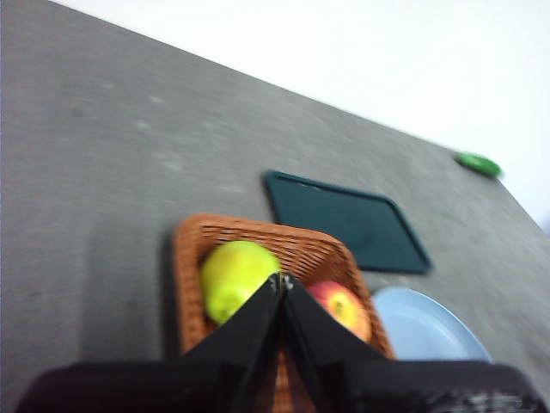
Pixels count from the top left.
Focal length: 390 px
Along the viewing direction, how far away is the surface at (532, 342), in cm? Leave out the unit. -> 60.0
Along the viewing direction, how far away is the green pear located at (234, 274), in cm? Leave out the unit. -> 31.2
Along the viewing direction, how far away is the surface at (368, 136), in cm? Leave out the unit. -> 86.8
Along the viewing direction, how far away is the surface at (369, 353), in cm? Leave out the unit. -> 8.1
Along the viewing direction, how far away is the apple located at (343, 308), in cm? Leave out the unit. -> 33.7
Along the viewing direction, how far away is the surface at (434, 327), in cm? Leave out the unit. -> 51.3
